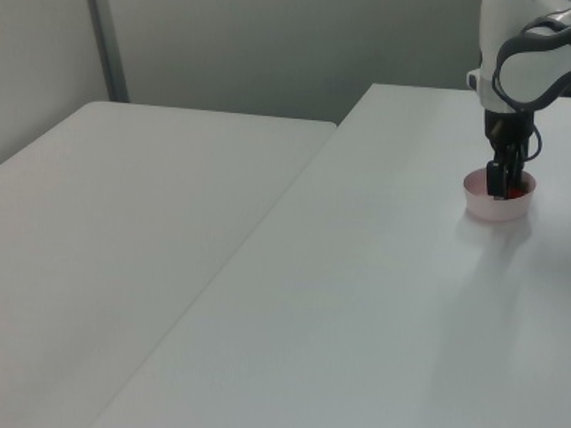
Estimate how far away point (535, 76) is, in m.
1.121
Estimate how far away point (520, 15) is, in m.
1.196
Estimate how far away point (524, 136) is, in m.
1.321
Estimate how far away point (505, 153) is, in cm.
133.5
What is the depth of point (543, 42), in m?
1.106
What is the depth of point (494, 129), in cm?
132.1
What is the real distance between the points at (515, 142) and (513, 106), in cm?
6.3
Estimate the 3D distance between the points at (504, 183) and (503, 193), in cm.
1.7
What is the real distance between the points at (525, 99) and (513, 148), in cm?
20.3
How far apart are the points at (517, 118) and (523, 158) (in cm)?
10.8
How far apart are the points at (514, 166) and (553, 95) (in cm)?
22.6
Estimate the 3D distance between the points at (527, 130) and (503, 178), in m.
0.078
